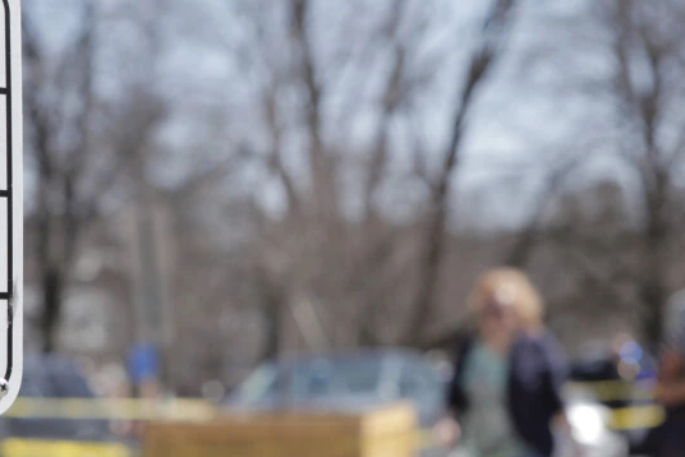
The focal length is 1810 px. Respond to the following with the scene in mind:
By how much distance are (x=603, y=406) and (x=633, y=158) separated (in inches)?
421

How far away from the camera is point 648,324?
34918 millimetres

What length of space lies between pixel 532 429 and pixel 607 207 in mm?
26123

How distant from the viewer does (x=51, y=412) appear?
68.7ft

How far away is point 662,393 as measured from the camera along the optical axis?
7.11 m

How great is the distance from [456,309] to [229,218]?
9145 millimetres

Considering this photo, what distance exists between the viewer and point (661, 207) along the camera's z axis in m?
33.5

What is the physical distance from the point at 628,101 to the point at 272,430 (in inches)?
646

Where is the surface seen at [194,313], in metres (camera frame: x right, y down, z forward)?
(-3.59, 2.06, 43.77)

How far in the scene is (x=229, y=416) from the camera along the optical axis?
17.7m

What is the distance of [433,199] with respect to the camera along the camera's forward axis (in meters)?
29.5

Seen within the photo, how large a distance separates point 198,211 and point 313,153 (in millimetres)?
11387

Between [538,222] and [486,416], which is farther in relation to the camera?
[538,222]

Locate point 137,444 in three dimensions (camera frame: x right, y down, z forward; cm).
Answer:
(-247, 261, 2162)

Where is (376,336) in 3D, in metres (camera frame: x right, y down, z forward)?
(0.53, 1.70, 28.32)

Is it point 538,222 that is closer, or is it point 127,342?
point 538,222

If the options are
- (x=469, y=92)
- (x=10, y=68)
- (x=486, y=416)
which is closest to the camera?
(x=10, y=68)

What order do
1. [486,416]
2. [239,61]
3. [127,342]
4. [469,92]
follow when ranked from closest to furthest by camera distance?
[486,416], [239,61], [469,92], [127,342]

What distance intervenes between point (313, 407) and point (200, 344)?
93.6 feet

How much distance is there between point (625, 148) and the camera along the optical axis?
32657 millimetres

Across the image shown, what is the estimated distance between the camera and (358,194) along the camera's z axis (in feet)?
83.1

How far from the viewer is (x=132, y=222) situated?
16.5m

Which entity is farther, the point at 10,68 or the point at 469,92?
the point at 469,92
